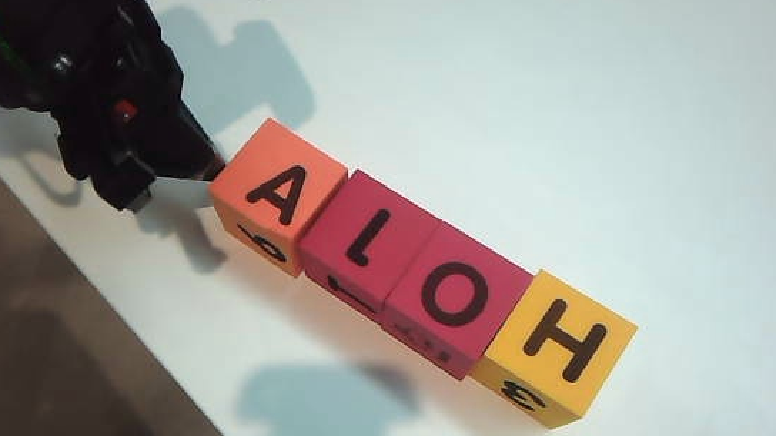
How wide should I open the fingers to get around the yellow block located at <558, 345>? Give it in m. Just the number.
0.048
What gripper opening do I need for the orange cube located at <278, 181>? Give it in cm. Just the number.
5.1
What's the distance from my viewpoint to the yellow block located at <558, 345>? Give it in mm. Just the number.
289
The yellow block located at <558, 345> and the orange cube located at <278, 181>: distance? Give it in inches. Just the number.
6.0
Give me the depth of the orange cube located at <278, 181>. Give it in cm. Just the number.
31.7
